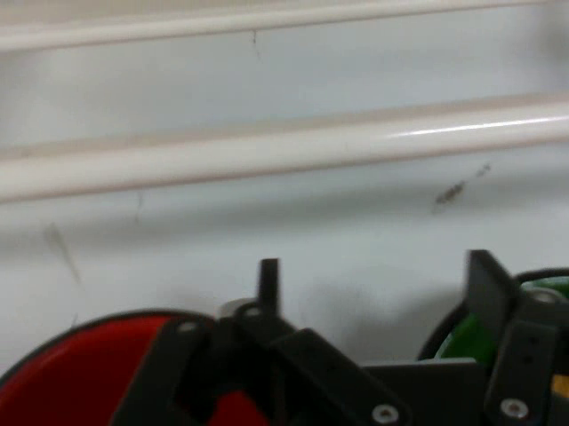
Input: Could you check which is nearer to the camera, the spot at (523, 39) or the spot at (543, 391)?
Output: the spot at (543, 391)
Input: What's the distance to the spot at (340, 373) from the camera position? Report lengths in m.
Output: 0.103 metres
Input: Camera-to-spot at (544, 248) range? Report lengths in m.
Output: 0.265 metres
